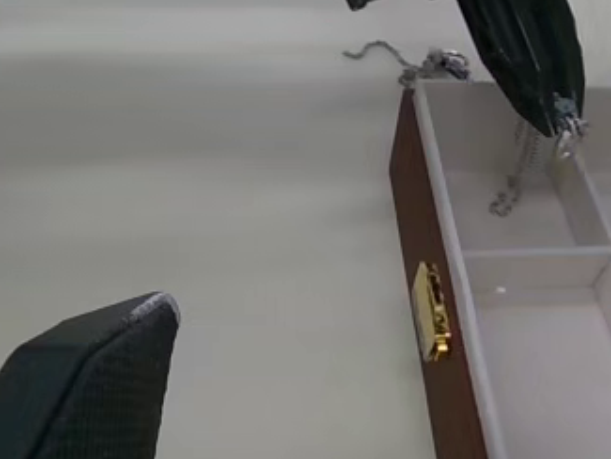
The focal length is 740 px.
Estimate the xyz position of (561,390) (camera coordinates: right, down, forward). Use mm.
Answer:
(101, 63, 280)

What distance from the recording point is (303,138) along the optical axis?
36.8cm

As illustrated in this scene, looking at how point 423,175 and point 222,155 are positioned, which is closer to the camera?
point 423,175

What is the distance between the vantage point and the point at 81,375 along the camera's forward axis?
2.86 inches

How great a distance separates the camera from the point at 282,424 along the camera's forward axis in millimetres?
271

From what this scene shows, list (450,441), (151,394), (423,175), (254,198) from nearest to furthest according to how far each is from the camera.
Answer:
(151,394) → (450,441) → (423,175) → (254,198)

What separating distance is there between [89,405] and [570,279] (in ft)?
0.89

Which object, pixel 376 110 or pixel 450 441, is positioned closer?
pixel 450 441

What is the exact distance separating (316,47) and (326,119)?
0.06m

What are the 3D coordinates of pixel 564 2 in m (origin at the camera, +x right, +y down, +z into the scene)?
(0.101, -0.088, 0.281)

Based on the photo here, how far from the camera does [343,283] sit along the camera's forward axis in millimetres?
312

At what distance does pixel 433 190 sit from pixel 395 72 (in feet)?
0.47

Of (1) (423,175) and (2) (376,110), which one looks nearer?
(1) (423,175)

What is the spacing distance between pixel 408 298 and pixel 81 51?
0.23 m

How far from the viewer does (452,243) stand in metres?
0.26

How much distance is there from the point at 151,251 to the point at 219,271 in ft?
0.10

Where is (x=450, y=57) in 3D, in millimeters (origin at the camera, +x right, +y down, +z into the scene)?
(79, -93, 400)

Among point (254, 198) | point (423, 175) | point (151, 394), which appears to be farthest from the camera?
point (254, 198)

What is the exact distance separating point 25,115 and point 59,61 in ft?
0.14

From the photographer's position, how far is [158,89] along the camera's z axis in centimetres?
38.9

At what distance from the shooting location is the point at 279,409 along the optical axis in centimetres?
27.5

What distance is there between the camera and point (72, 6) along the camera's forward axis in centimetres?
43.1

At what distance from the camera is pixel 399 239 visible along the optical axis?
0.33 m
